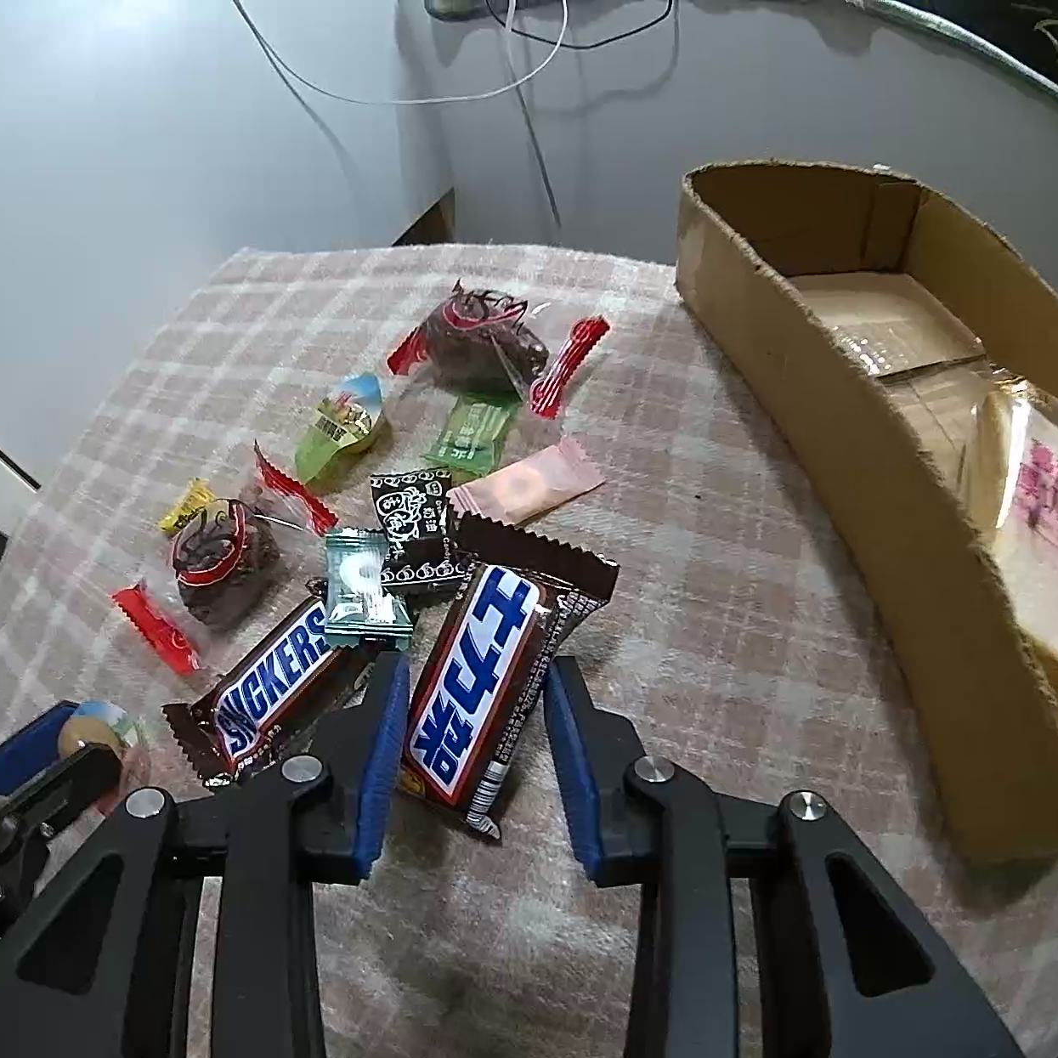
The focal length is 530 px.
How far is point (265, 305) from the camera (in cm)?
28.5
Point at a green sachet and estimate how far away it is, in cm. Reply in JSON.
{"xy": [472, 434], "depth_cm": 18.6}
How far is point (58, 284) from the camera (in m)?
0.237
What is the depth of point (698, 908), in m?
0.048
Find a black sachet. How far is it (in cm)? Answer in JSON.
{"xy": [417, 528], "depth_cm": 16.5}
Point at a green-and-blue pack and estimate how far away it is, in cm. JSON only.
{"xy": [341, 426], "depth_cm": 18.7}
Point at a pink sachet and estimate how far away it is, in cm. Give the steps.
Location: (523, 489)
Edges: (515, 462), (540, 516)
Size in the image = √((540 − 515)² + (516 − 462)²) = 60 px
Actual size ≈ 2.0 cm
Distance = focal length × actual size ÷ size in the image = 530 × 2.0 ÷ 60 = 17.7 cm
